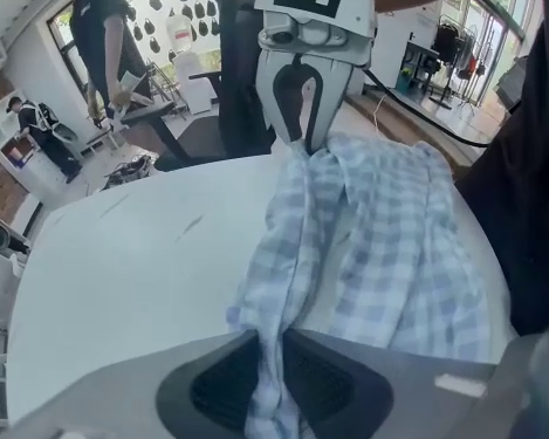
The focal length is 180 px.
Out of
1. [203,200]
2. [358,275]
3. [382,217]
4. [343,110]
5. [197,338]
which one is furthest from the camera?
[343,110]

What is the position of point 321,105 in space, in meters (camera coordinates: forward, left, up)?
(0.161, -0.046, 0.113)

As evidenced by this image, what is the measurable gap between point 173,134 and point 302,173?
250.9 cm

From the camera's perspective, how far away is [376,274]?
121 millimetres

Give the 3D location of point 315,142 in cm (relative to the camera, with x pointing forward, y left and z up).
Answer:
(18.7, -4.5, 8.5)

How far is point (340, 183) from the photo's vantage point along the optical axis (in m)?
0.170

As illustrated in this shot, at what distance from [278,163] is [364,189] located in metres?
0.099

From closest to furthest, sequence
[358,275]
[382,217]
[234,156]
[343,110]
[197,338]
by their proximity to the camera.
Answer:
[197,338]
[358,275]
[382,217]
[234,156]
[343,110]

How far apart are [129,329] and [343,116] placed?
2.505 meters

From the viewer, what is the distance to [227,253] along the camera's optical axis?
0.140m

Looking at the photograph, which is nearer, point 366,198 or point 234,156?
point 366,198

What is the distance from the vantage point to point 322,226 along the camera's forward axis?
145mm

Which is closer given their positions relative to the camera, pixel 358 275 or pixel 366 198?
pixel 358 275

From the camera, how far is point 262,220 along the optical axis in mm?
158

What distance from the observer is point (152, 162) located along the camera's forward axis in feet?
5.390

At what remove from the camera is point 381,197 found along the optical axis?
162mm

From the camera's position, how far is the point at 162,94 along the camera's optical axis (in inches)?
74.51

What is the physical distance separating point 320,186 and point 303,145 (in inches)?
2.53

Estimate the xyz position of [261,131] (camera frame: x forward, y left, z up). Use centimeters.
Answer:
(75.4, 5.4, 39.0)

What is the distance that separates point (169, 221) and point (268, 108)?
0.525ft

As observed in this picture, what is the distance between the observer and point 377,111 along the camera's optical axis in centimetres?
189.1

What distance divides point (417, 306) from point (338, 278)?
0.212 ft

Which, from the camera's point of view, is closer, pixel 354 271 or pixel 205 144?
pixel 354 271
